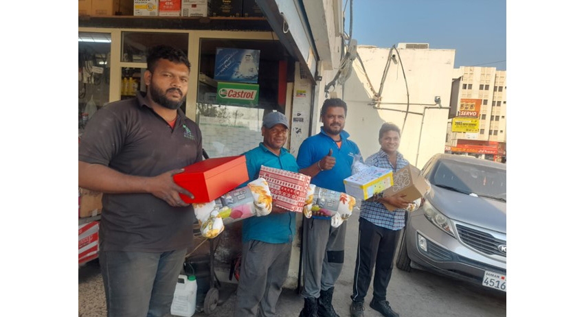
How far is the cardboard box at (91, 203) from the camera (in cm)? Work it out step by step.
Opposite edges: (81, 187), (81, 218)
True span ≈ 35.6 cm
Apparent span = 218 - 187 = 31 px
Focal length ≈ 310 px
Distance = focal length · true span / apparent span = 310 · 35.6 / 31 = 356.0 cm
